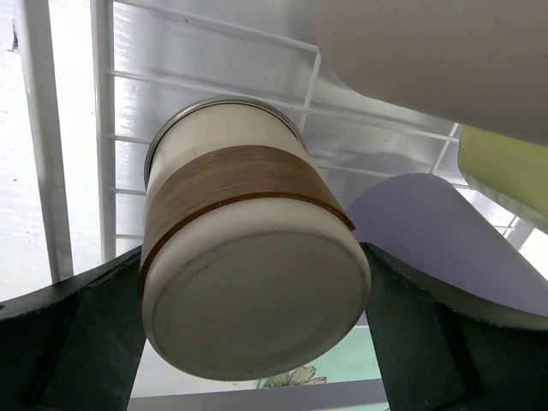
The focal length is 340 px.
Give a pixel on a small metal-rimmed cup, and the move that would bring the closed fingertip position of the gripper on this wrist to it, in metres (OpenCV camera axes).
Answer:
(248,257), offset (0.000, -0.006, -0.069)

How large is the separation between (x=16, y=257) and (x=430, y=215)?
0.792ft

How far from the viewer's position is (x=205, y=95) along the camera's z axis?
182mm

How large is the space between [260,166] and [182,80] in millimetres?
107

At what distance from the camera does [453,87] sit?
8.5 cm

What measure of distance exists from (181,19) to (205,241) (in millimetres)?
133

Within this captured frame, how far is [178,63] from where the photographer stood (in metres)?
0.171

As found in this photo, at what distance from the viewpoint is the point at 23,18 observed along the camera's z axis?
0.475 feet

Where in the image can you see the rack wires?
(103, 129)

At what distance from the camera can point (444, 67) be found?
8.2cm

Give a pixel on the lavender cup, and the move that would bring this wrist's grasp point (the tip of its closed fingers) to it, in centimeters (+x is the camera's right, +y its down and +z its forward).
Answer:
(428,223), offset (7.5, -1.1, 0.0)

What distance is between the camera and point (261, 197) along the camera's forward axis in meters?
0.084

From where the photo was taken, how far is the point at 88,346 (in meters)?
0.089

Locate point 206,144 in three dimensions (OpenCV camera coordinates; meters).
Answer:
(-0.022, -0.022, 0.114)

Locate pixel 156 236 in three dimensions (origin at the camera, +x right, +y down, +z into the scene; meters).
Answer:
(-0.030, 0.007, 0.087)

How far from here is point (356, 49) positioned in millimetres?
114

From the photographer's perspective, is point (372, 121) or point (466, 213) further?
point (372, 121)

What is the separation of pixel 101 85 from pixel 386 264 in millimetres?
159

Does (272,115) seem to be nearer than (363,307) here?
No
